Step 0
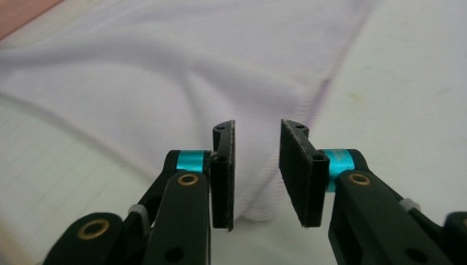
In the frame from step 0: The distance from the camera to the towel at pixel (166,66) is 9 in.
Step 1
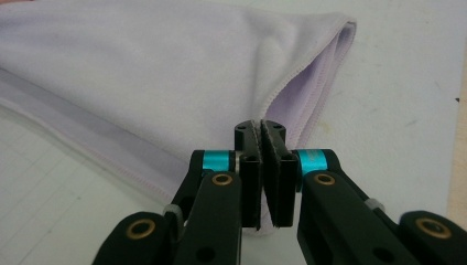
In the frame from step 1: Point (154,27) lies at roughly 9 in from the camera.
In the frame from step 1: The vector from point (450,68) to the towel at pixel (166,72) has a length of 9 in.
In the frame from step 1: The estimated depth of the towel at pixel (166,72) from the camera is 8 in.
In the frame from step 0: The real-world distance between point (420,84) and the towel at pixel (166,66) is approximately 8 in.
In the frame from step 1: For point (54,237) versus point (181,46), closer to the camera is point (54,237).
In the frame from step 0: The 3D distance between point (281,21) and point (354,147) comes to 6 in.
